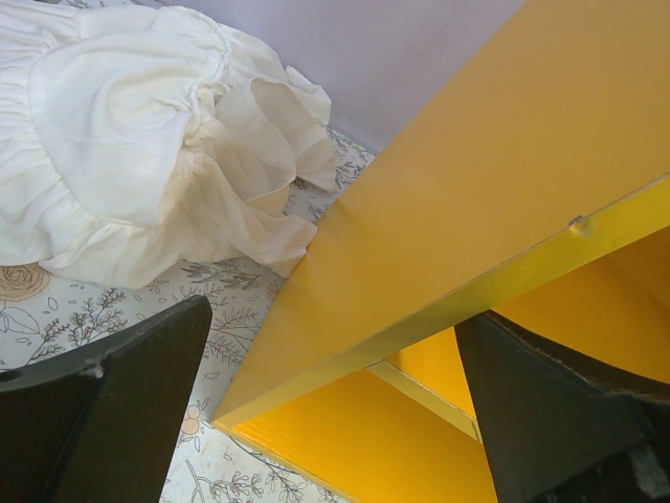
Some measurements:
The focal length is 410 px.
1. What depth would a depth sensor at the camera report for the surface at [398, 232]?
0.195 metres.
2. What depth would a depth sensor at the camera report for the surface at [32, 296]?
0.269 metres.
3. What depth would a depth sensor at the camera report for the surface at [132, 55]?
0.317 metres.
